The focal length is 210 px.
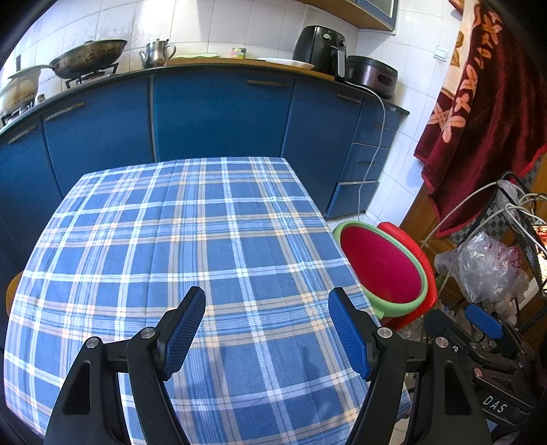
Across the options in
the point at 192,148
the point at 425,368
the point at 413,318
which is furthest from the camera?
the point at 192,148

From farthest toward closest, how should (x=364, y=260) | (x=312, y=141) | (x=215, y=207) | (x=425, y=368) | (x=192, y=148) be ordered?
(x=312, y=141) → (x=192, y=148) → (x=364, y=260) → (x=215, y=207) → (x=425, y=368)

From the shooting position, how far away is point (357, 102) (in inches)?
29.11

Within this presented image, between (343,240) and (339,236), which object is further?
(343,240)

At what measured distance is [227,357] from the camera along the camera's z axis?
0.18 meters

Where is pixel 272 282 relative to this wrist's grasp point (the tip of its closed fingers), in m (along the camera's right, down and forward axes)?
(0.005, 0.024, 0.123)

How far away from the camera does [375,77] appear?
728 mm

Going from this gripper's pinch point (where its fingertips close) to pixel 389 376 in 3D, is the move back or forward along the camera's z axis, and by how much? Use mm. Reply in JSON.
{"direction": "back", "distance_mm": 81}

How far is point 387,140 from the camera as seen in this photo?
995 mm

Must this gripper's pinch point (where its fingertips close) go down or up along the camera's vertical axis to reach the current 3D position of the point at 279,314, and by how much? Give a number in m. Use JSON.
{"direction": "down", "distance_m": 0.055}

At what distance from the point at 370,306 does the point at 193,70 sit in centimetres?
68.2

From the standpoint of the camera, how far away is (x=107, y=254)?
23.7 centimetres

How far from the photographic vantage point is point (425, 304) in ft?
1.19

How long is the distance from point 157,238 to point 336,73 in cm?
95.6

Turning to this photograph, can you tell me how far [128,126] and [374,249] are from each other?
77.2 cm

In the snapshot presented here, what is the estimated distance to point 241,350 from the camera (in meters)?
0.19

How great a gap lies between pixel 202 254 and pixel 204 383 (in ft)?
0.53

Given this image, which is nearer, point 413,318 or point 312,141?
point 413,318

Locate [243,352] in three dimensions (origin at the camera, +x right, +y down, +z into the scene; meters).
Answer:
(-0.025, 0.118, 0.187)

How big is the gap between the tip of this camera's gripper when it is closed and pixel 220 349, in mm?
108

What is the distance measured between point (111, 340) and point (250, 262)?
201 mm

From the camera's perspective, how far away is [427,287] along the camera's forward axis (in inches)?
13.44

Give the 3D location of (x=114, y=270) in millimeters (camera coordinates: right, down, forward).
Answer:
(-205, 48, 222)

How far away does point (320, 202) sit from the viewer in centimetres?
109.9

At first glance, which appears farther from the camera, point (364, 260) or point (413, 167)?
point (413, 167)

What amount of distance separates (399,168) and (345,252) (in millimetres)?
918

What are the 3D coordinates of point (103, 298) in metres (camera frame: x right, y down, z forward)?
(-0.202, 0.079, 0.191)
